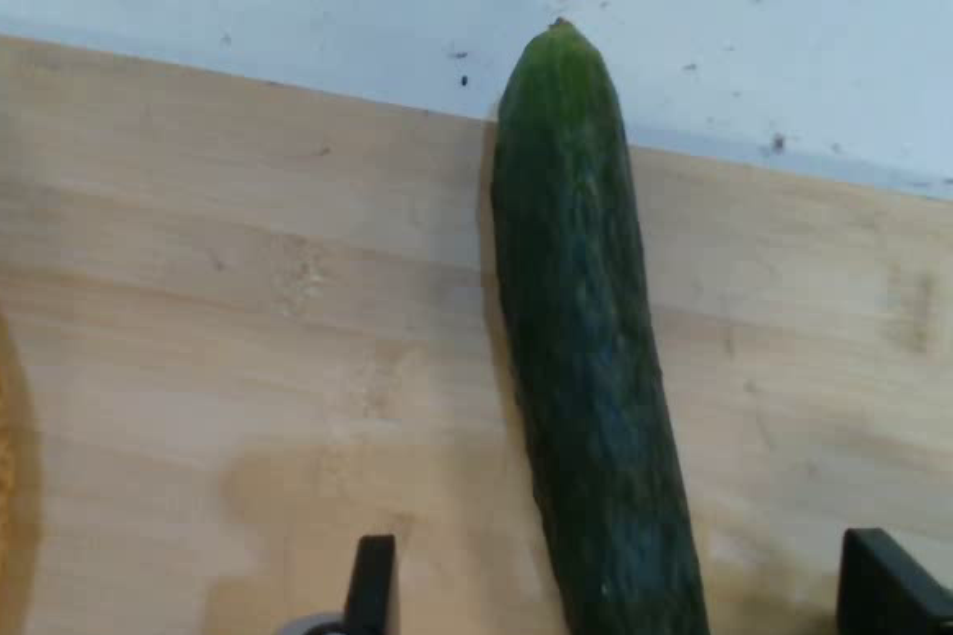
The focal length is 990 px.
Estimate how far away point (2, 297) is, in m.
0.312
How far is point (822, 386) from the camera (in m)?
0.290
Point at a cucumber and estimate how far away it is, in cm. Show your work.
Location: (571, 276)
Opposite edges: (517, 388), (658, 364)
Apparent span = sqrt((658 - 517)^2 + (388 - 364)^2) = 143 px
Actual span ≈ 3.7 cm
Distance = focal length * actual span / apparent span = 990 * 3.7 / 143 = 25.6 cm
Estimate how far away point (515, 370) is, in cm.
27.2
